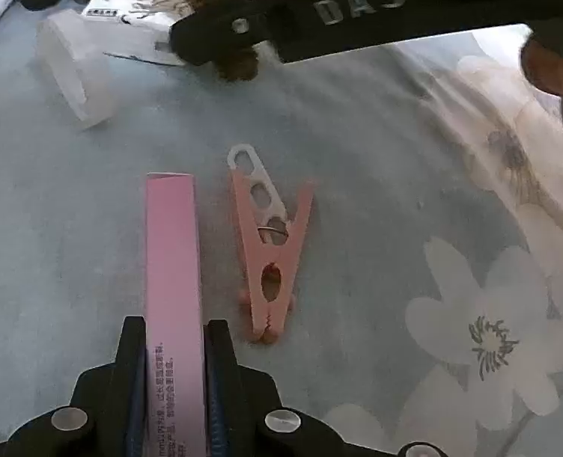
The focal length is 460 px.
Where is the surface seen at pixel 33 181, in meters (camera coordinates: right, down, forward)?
(-0.079, -0.016, 0.132)

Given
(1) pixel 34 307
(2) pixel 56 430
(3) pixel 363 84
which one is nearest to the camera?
(2) pixel 56 430

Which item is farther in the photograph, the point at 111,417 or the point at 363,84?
the point at 363,84

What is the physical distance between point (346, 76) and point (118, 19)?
0.098m

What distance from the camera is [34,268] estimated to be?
0.118m

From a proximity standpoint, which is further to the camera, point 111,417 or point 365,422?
point 365,422

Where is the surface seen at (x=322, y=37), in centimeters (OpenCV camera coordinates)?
(1.4, -5.4, 12.5)

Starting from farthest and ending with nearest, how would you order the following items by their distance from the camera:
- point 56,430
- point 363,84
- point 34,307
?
point 363,84 > point 34,307 > point 56,430

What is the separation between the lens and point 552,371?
0.140 m

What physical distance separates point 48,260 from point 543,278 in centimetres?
17.6

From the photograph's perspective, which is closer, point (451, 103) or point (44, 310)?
point (44, 310)

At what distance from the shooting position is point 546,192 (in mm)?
183

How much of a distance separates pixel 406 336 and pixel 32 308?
0.362 ft

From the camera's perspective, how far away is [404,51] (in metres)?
0.208

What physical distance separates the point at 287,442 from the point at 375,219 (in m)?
0.094

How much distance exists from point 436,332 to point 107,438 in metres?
0.103

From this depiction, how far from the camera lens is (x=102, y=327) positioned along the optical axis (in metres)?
0.117

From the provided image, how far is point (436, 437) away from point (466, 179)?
0.320ft

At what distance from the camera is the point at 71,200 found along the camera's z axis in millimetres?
133

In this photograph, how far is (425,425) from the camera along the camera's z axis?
122mm

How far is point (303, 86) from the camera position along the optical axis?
7.11 inches

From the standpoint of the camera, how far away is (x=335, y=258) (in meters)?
0.144

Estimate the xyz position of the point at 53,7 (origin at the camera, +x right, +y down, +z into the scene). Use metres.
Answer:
(-0.104, -0.109, 0.183)
